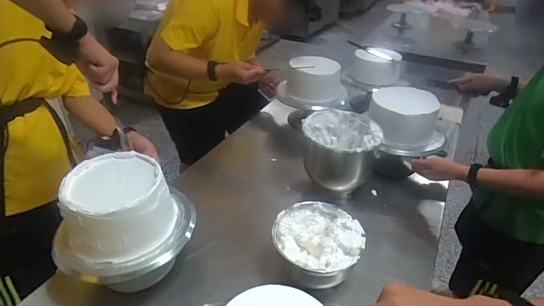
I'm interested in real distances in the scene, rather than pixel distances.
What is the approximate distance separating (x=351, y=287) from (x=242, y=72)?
2.294 feet

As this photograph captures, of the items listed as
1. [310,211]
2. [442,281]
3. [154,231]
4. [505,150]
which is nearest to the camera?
[154,231]

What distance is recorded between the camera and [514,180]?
841 millimetres

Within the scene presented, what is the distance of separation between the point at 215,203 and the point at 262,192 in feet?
0.57

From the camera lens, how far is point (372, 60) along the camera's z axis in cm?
140.5

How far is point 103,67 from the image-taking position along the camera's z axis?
69.7 cm

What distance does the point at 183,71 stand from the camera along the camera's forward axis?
1174mm

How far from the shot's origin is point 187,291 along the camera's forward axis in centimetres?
79.0

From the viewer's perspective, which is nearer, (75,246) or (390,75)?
(75,246)

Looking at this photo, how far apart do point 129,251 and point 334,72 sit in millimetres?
933

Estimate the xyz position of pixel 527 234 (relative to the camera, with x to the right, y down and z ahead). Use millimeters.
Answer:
(679, 215, 923)

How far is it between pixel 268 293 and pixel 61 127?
783 millimetres

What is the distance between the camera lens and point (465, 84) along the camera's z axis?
117.0 cm

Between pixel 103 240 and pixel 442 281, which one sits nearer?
pixel 103 240

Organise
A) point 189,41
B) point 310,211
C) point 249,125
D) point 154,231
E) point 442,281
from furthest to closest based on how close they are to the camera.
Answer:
point 442,281 → point 249,125 → point 189,41 → point 310,211 → point 154,231

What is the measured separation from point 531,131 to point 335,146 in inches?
20.80

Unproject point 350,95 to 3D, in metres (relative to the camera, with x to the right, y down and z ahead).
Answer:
(0.322, -0.236, 1.431)

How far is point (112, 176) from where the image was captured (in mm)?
739

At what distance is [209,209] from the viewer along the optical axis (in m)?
1.22

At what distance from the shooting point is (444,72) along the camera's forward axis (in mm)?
2202

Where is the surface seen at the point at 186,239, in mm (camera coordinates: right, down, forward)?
(-200, 201, 814)

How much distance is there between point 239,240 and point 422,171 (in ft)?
2.07

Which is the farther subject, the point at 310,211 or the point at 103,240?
the point at 310,211
